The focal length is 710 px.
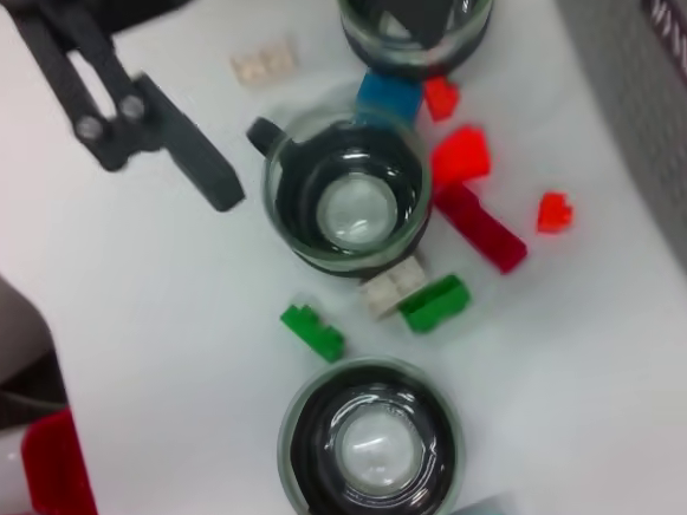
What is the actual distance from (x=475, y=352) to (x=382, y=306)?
0.05 m

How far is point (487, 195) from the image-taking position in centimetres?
35.1

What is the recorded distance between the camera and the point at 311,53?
1.254 ft

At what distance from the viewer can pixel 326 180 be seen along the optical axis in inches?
14.03

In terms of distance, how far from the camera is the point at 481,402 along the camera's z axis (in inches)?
12.84

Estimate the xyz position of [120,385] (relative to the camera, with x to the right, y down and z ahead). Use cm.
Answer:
(-10.7, 6.2, 34.8)

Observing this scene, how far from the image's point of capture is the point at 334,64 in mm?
379

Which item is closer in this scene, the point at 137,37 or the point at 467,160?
the point at 467,160

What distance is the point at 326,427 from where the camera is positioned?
1.060 ft

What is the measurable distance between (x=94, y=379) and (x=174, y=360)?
0.131ft

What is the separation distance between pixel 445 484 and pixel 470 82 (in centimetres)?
19.8

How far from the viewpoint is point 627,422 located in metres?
0.32

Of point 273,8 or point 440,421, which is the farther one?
point 273,8

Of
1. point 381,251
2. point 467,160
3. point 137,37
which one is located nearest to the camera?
point 381,251

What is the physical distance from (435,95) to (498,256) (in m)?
0.09

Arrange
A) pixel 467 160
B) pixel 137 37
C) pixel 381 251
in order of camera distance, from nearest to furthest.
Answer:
pixel 381 251 < pixel 467 160 < pixel 137 37

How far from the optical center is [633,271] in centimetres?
33.3

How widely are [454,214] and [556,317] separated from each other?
0.07 metres

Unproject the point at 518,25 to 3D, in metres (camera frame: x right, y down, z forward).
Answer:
(0.090, -0.120, 0.371)

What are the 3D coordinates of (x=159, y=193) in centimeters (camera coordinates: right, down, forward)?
(-9.5, -3.3, 37.2)

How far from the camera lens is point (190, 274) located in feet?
1.18

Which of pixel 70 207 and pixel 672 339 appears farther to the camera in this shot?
pixel 70 207

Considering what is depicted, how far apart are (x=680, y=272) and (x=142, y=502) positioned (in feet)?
0.88
